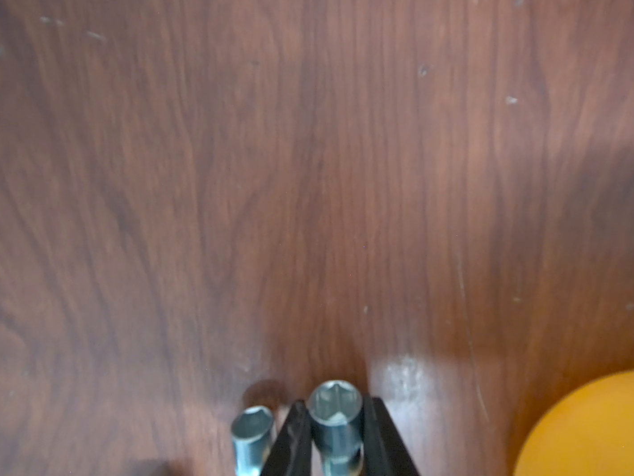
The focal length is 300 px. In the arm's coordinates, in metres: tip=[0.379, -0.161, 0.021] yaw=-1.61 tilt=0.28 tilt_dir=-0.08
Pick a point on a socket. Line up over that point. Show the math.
Socket: pixel (338, 424)
Spot straight below the gripper: (341, 402)
Offset right in the picture ≈ -0.001 m
Offset up in the picture ≈ 0.002 m
Picture right, in the arm's axes = (cos(yaw), sin(yaw)) = (cos(-1.61), sin(-1.61)) = (-0.039, -0.999)
Picture up, in the arm's axes = (-sin(yaw), cos(yaw)) = (0.999, -0.039)
Move = offset right · picture right + offset up · picture up = -0.001 · (-0.039, -0.999) + 0.002 · (0.999, -0.039) = (0.002, 0.001) m
Target = tip + move = (0.379, -0.161) + (0.002, 0.001) = (0.381, -0.160) m
Length of the move = √(0.002² + 0.001²) = 0.002 m
Lined up to begin with (within 0.02 m)? 0.002 < 0.02, so yes
